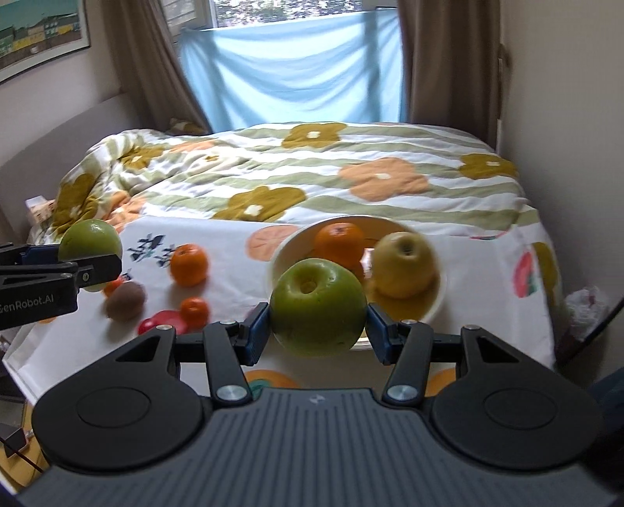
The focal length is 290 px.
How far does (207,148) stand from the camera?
122.2cm

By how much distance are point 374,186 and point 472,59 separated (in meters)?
0.933

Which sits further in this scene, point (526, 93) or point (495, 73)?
point (495, 73)

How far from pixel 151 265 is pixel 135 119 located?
1.643 metres

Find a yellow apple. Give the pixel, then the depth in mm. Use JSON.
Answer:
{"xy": [406, 263], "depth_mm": 279}

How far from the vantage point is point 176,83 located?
1.441 meters

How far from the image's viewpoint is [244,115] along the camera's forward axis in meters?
1.636

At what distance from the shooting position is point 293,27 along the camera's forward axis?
1.267 meters

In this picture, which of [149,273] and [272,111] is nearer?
[149,273]

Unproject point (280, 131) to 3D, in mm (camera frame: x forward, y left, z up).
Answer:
(1294, 164, 514)

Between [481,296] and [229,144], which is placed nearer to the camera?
[481,296]

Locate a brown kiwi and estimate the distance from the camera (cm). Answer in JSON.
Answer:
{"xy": [126, 300], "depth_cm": 31.5}

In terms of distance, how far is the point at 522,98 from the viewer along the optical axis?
2.886 feet

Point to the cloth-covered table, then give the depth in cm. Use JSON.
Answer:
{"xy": [234, 281], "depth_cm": 36.7}

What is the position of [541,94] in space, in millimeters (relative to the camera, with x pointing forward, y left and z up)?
(730, -839, 547)

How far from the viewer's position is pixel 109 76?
1.270 meters

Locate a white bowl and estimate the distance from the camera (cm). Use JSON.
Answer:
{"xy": [437, 300], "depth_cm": 26.8}

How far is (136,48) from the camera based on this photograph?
124.9cm

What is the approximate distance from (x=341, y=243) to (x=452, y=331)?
15.8 centimetres

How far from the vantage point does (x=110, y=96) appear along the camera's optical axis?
1.325 m

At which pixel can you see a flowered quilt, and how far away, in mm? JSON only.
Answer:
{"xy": [312, 172], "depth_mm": 950}
